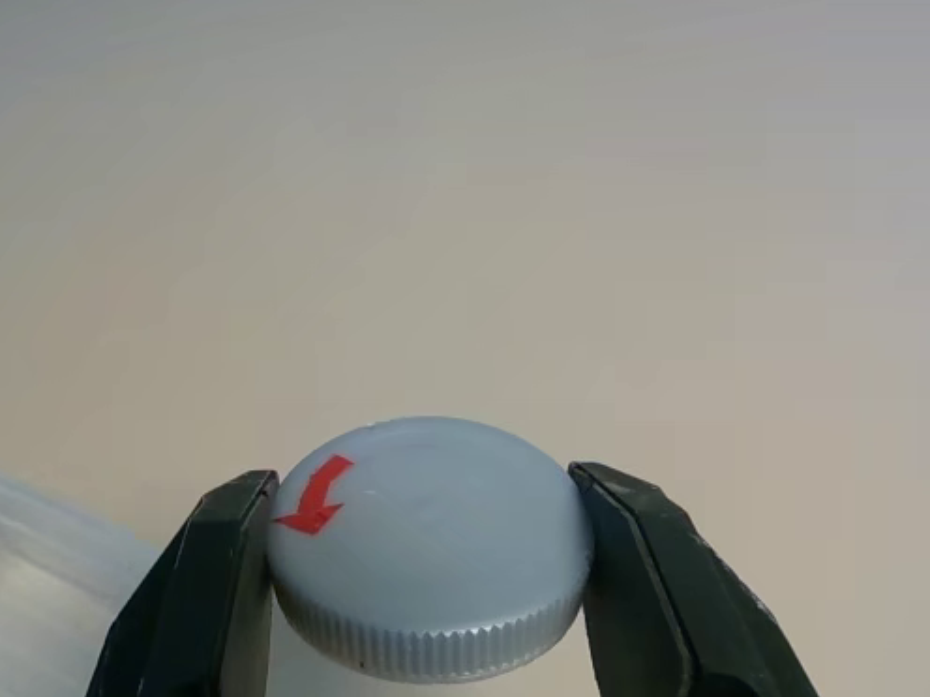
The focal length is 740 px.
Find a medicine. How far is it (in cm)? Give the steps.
Location: (432, 538)
Endpoints: (269, 550), (591, 550)
Size in the image = 591 - 269 = 322 px
Real size: about 4.9 cm
Distance from the camera = focal length * real size / size in the image = 740 * 4.9 / 322 = 11.3 cm
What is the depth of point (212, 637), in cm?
8.3
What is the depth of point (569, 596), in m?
0.107
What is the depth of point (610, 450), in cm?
29.1
